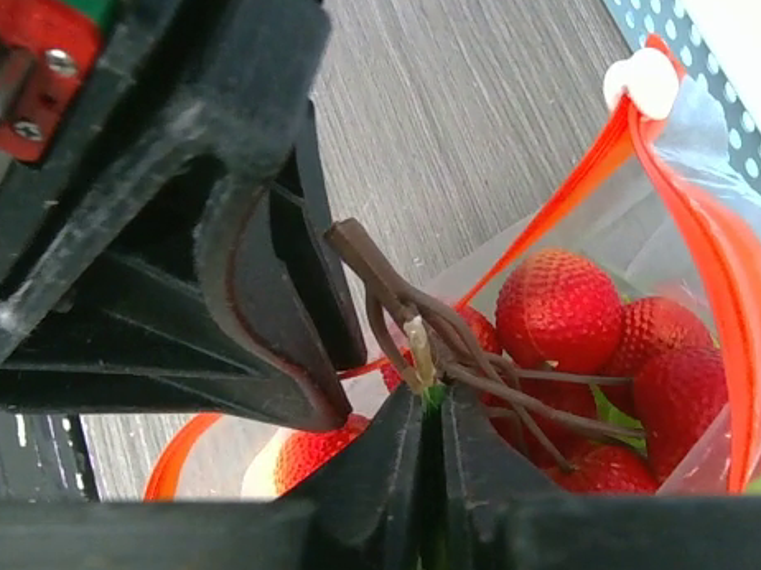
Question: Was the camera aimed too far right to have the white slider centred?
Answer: No.

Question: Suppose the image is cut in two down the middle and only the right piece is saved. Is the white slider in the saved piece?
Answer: Yes.

